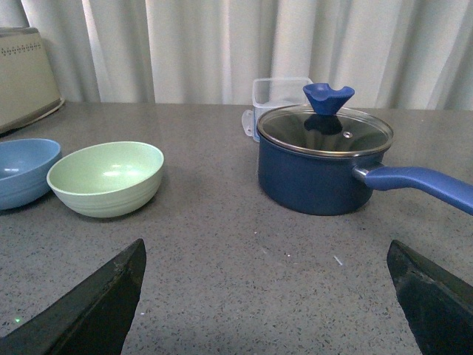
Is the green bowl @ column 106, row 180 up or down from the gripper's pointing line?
down
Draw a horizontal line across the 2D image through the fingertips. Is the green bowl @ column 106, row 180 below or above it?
above
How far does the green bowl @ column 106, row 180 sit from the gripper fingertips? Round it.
around 37 centimetres
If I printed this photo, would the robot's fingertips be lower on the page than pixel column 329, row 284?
no
